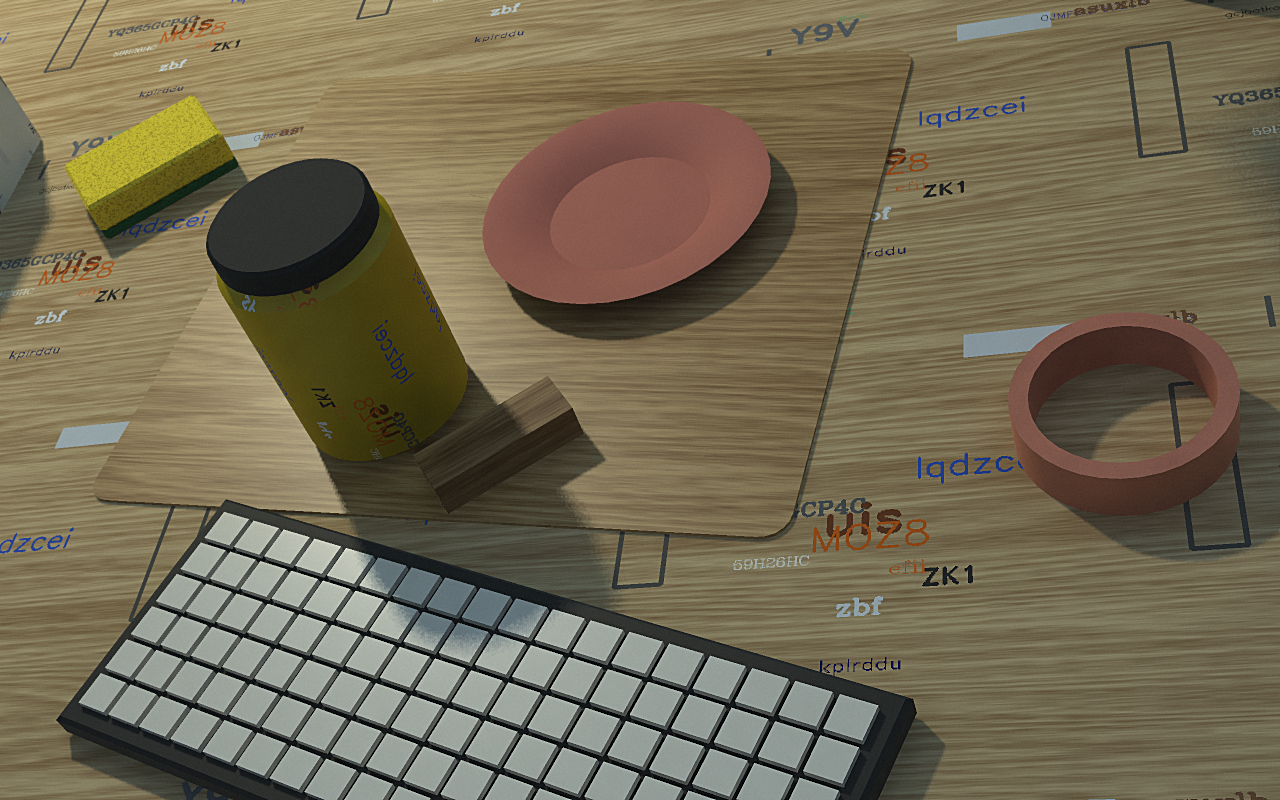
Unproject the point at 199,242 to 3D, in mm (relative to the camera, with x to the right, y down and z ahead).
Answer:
(-259, -93, 986)

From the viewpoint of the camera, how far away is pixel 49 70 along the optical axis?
117.4cm

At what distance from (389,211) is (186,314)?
22.7 cm

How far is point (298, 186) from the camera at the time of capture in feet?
2.513

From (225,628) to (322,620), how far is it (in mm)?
48

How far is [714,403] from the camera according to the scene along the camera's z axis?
2.573ft

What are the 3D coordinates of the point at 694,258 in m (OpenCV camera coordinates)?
(0.027, -0.071, 0.837)

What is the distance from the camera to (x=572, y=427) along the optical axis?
78.8 centimetres

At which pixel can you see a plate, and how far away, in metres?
(626,202), 0.895 metres

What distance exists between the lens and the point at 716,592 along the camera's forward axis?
71.2cm

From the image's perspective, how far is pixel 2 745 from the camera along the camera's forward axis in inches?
29.98

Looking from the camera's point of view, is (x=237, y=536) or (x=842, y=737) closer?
(x=842, y=737)

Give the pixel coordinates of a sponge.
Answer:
(150, 166)

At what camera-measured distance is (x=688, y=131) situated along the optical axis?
91.1cm

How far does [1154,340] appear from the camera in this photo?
2.360 ft

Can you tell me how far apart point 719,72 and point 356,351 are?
1.018 ft

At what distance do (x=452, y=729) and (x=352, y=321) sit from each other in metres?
0.191

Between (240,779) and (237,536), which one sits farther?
(237,536)

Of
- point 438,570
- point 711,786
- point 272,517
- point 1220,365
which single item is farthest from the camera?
point 272,517
